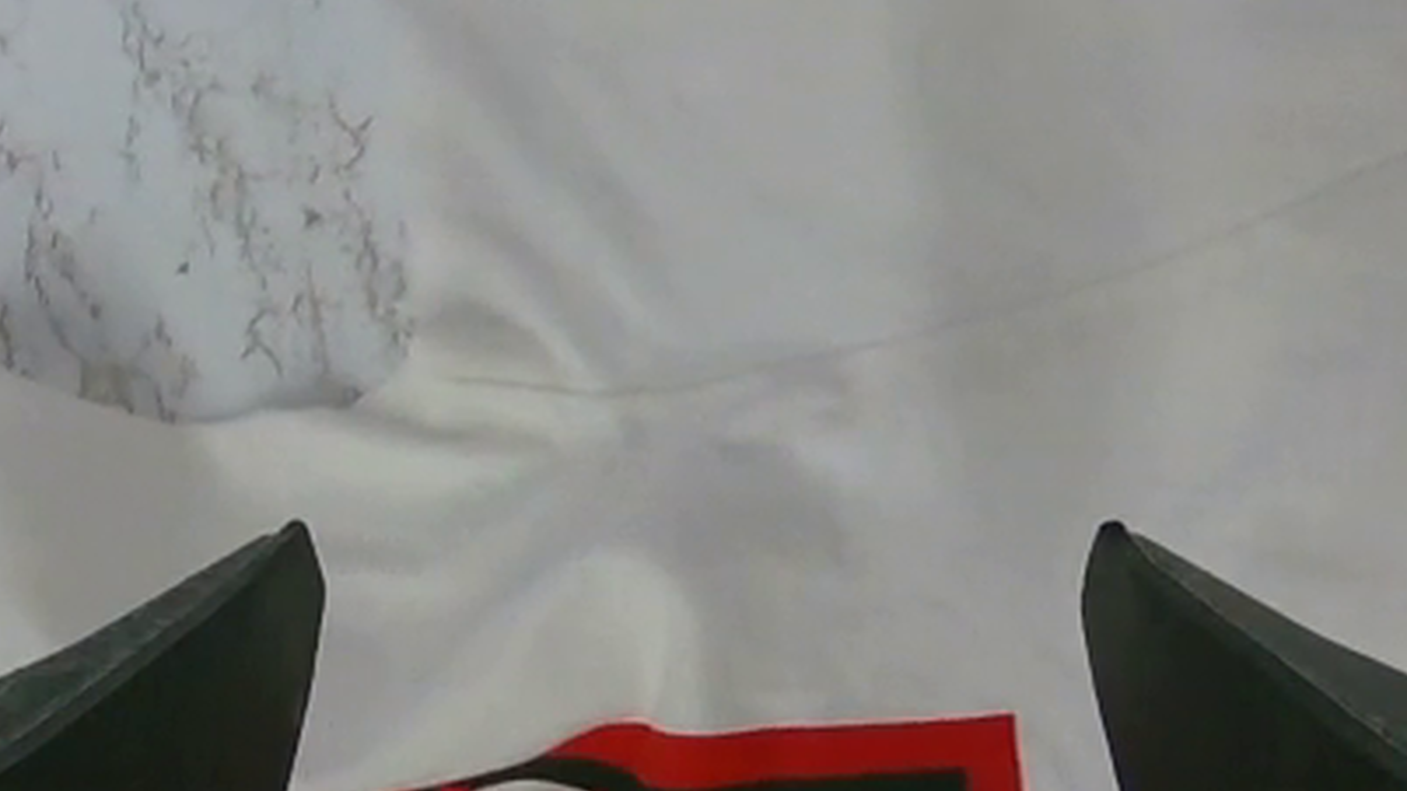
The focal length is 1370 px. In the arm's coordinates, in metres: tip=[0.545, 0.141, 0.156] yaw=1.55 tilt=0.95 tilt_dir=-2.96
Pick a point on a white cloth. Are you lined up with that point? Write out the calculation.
White cloth: pixel (995, 103)
Spot straight below the gripper: (882, 512)
Gap right in the picture ≈ 0.024 m
Gap up in the picture ≈ 0.085 m
Picture right, in the arm's axes = (cos(yaw), sin(yaw)) = (cos(1.55), sin(1.55)) = (0.021, 1.000)
Picture up, in the arm's axes = (-sin(yaw), cos(yaw)) = (-1.000, 0.021)
Move = gap right × picture right + gap up × picture up = 0.024 × (0.021, 1.000) + 0.085 × (-1.000, 0.021) = (-0.084, 0.026) m
Target = tip + move = (0.545, 0.141) + (-0.084, 0.026) = (0.461, 0.167) m
Length of the move = √((-0.084)² + 0.026²) = 0.088 m
Lined up (within 0.02 m)? 0.088 ≥ 0.02, so no
